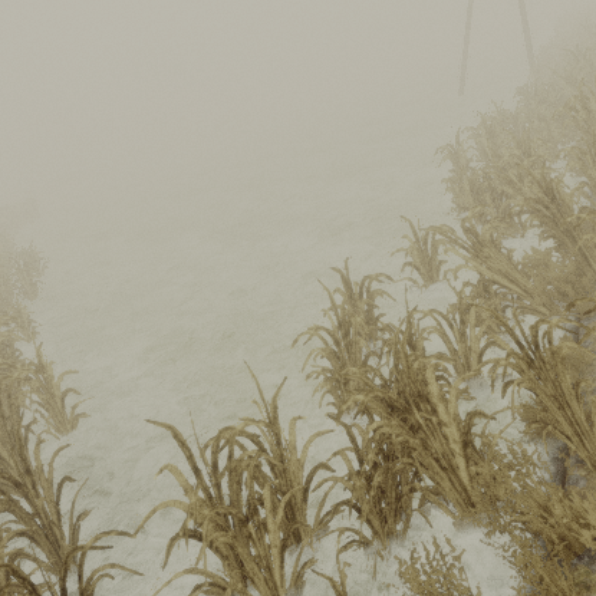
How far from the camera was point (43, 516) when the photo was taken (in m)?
4.46

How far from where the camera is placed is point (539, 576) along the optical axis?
322cm

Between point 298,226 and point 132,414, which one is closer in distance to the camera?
point 132,414

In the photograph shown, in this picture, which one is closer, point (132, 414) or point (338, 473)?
point (338, 473)

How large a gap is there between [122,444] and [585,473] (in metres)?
5.67

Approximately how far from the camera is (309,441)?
396cm

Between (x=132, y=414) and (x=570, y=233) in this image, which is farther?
(x=132, y=414)

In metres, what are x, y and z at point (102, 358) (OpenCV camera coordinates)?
(-4.06, 1.20, 9.66)

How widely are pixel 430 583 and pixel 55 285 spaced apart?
15943mm

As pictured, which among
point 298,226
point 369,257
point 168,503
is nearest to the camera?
point 168,503

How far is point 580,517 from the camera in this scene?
338cm

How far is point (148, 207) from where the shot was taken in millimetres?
26337

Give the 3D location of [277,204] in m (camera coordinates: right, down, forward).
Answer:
(-0.81, -3.76, 17.83)

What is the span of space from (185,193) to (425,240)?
876 inches

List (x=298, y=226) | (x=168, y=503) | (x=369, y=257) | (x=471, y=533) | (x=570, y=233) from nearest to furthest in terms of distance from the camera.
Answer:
(x=168, y=503), (x=471, y=533), (x=570, y=233), (x=369, y=257), (x=298, y=226)

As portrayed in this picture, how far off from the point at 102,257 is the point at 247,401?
13.8 meters

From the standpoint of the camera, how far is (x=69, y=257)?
65.7ft

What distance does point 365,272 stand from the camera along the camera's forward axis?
390 inches

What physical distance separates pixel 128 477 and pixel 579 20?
34.9 metres
